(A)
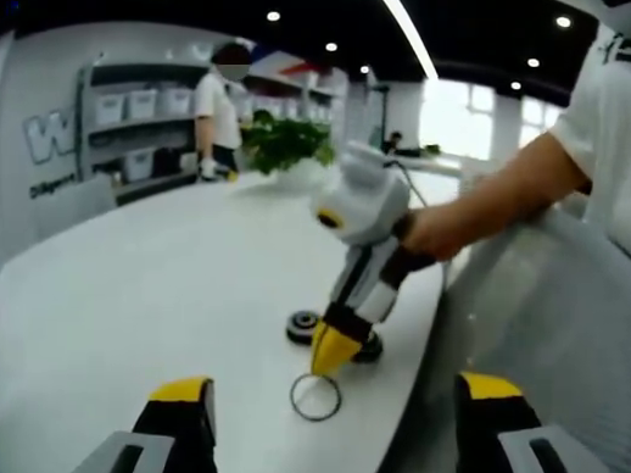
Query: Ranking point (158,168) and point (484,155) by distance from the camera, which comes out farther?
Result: point (484,155)
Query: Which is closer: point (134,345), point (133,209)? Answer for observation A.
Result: point (134,345)
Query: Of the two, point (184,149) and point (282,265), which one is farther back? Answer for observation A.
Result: point (184,149)
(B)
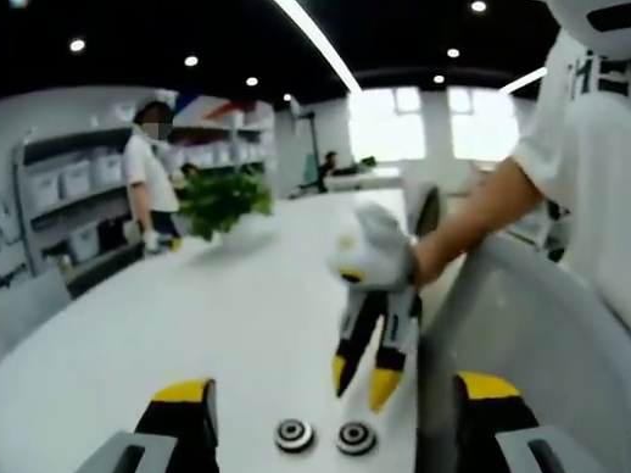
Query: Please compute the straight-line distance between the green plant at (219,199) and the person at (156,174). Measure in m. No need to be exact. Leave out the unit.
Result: 0.8
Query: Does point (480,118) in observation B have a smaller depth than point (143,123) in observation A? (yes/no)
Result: No.
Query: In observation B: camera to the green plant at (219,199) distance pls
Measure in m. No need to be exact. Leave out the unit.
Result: 0.8
